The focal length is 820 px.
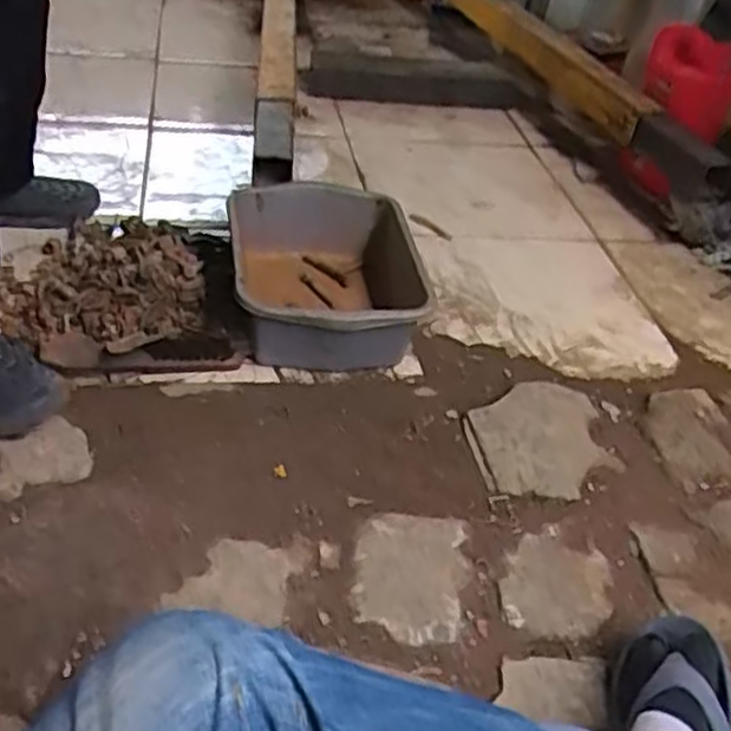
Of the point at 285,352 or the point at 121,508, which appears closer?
the point at 121,508

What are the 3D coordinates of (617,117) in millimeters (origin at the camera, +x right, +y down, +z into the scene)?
(503, -497, 1684)

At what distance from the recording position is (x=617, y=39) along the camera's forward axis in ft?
5.797

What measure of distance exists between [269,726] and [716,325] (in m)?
1.050

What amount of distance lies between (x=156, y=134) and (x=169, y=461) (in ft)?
2.828

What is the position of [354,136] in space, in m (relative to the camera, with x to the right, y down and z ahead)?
(-0.023, -0.466, 1.685)

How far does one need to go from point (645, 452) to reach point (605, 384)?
154mm

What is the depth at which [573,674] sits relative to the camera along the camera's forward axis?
78.2 centimetres

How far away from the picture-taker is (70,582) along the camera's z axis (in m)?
0.788

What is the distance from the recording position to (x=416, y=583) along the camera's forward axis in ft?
2.757

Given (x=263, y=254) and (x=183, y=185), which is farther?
(x=183, y=185)

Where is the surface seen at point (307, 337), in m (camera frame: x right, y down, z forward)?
(-0.074, -0.036, 1.048)

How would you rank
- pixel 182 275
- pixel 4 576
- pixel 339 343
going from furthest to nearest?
pixel 182 275
pixel 339 343
pixel 4 576

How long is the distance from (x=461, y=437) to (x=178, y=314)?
1.373ft

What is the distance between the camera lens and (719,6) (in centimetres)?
161.8

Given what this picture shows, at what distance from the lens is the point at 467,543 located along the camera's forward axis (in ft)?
2.931

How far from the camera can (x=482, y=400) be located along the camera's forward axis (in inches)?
43.22

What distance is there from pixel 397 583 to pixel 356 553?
2.26 inches

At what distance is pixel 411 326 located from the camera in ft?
3.451

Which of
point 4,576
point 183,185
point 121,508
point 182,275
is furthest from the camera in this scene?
point 183,185

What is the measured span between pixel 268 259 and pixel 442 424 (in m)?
0.414

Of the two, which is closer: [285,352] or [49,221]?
[285,352]

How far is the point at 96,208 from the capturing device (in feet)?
4.086
